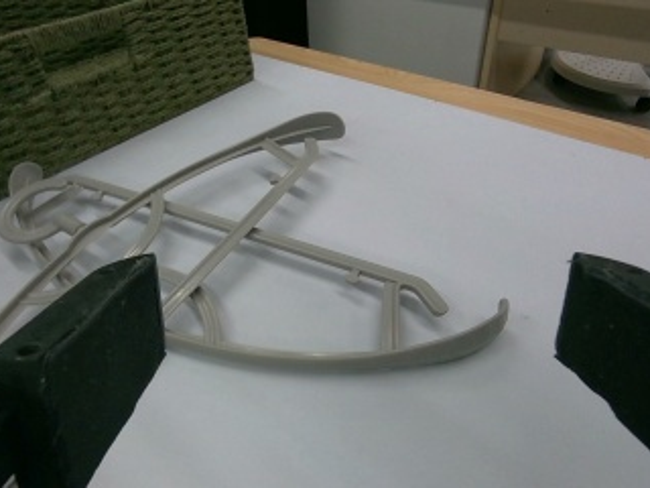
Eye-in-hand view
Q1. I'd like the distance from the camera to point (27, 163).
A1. Approximately 38.8 centimeters.

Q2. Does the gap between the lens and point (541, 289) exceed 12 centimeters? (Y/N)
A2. Y.

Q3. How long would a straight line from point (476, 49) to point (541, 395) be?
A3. I get 143.4 centimeters.

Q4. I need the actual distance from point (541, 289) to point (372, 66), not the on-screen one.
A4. Roughly 42.8 centimeters.

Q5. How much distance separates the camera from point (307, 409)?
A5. I'd estimate 22.8 centimeters.

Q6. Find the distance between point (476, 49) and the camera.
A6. I'd say 141.8 centimeters.

